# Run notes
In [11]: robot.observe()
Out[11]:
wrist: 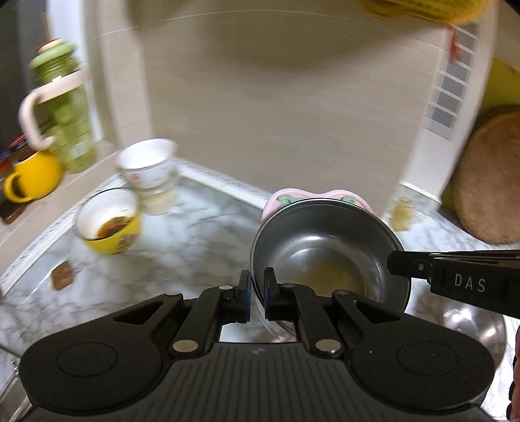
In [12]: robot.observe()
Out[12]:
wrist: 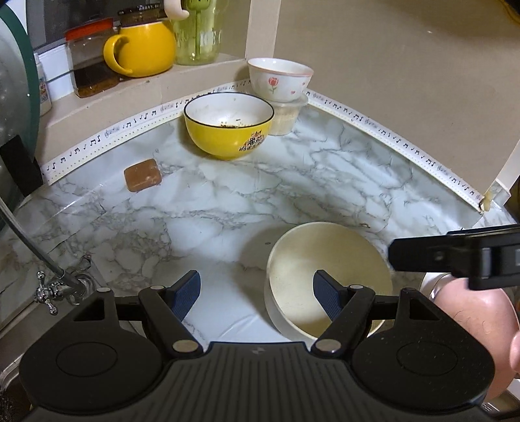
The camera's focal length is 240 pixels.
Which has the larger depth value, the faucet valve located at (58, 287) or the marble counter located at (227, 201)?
The marble counter.
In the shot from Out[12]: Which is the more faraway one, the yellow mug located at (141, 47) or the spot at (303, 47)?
The spot at (303, 47).
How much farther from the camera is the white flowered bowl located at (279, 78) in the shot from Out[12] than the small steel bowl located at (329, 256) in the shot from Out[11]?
12.6 cm.
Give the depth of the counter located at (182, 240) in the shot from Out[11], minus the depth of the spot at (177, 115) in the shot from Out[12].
7.9 cm.
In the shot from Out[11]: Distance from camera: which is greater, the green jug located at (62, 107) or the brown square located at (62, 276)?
The brown square.
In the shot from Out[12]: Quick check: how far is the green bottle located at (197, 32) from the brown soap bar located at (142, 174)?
23.6 cm.
